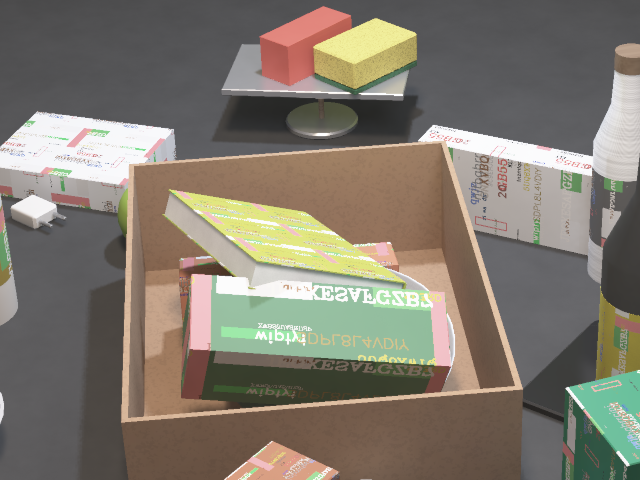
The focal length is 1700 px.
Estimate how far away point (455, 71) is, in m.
2.014
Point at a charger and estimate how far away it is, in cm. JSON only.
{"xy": [35, 212], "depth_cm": 173.6}
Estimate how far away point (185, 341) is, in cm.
134.1
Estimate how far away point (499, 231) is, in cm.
168.9
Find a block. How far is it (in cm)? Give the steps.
Position in the image: (298, 44)
Endpoints: (262, 66), (350, 25)
Apparent size = sqrt((350 - 262)**2 + (66 - 25)**2) = 97 px
Actual size ~ 11.1 cm
Depth = focal length * actual size / apparent size = 1700 * 11.1 / 97 = 194.5 cm
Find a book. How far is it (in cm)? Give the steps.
Position in the image: (273, 243)
Endpoints: (186, 235), (385, 268)
Apparent size = sqrt((385 - 186)**2 + (268 - 235)**2) = 202 px
Actual size ~ 17.3 cm
Depth = focal length * actual size / apparent size = 1700 * 17.3 / 202 = 145.6 cm
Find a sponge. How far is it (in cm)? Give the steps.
Position in the image: (365, 56)
Endpoints: (316, 78), (415, 33)
Apparent size = sqrt((415 - 316)**2 + (78 - 33)**2) = 109 px
Actual size ~ 11.9 cm
Depth = focal length * actual size / apparent size = 1700 * 11.9 / 109 = 185.6 cm
